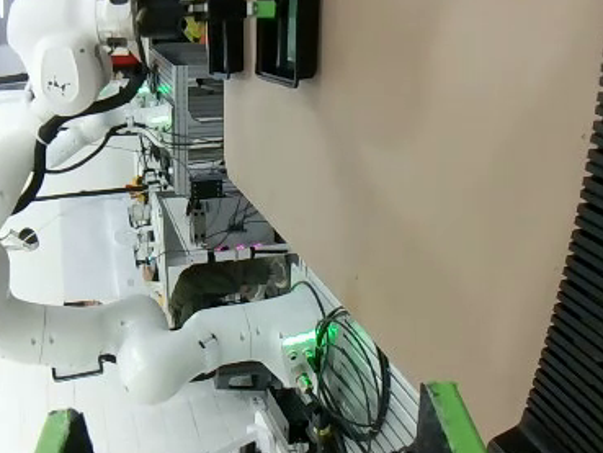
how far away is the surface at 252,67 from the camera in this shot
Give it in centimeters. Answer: 92.0 centimeters
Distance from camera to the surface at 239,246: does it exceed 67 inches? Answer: yes
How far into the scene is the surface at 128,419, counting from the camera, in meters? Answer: 3.331 meters
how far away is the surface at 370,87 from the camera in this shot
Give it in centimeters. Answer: 57.1 centimeters
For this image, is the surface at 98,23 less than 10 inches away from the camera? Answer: no
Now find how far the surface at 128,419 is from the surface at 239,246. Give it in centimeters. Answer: 126.9 centimeters
